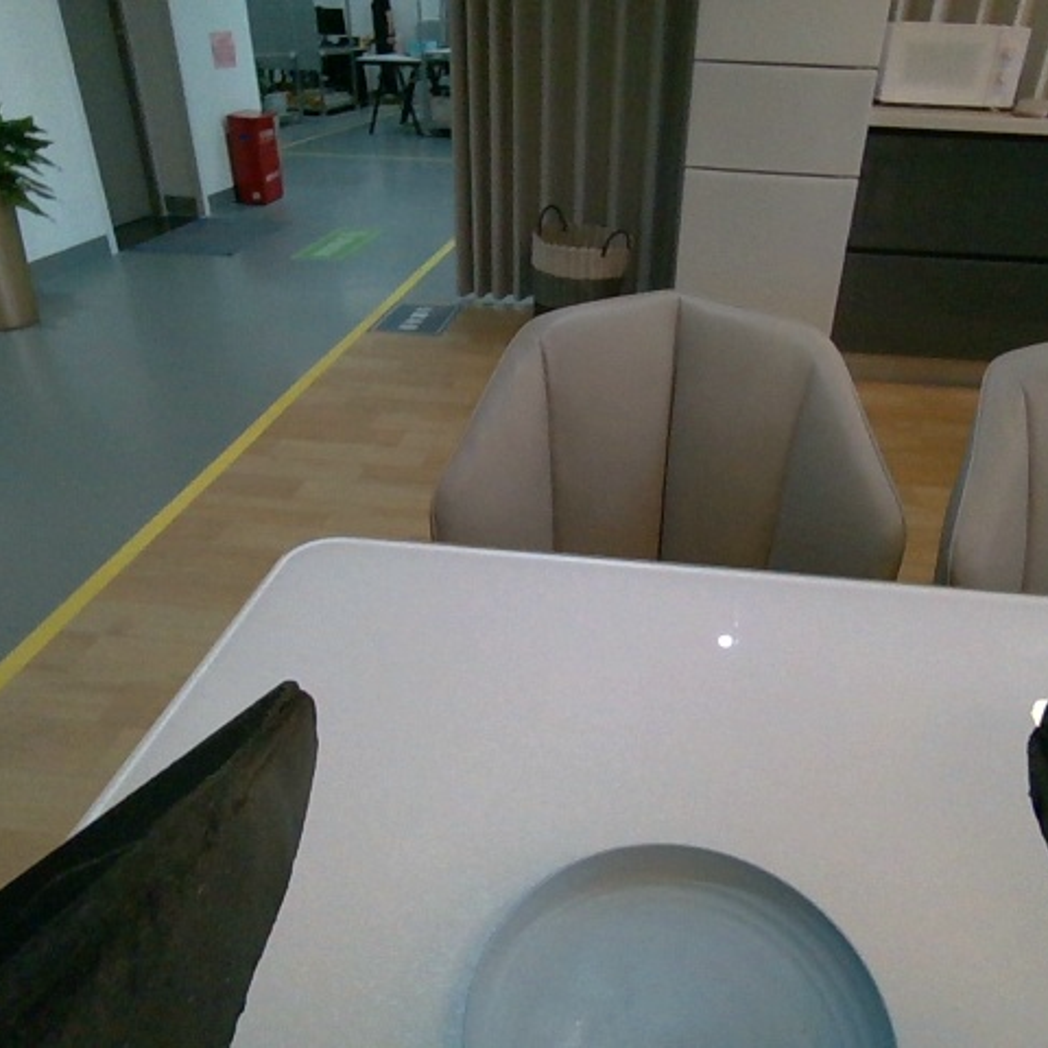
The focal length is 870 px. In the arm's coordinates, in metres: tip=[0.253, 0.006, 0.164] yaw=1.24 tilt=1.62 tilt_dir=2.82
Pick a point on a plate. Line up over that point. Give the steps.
Plate: pixel (667, 957)
Spot straight below the gripper: below the image
Gap right in the image ≈ 0.042 m
Gap up in the image ≈ 0.219 m
Image right, in the arm's axes = (cos(yaw), sin(yaw)) = (cos(1.24), sin(1.24)) = (0.325, 0.946)
Image up, in the arm's axes = (-sin(yaw), cos(yaw)) = (-0.946, 0.325)
Move = gap right × image right + gap up × image up = 0.042 × (0.325, 0.946) + 0.219 × (-0.946, 0.325) = (-0.194, 0.111) m
Goal = tip + move = (0.253, 0.006) + (-0.194, 0.111) = (0.059, 0.117) m
Length of the move = √((-0.194)² + 0.111²) = 0.224 m
Already lined up (within 0.02 m)? 0.224 ≥ 0.02, so no
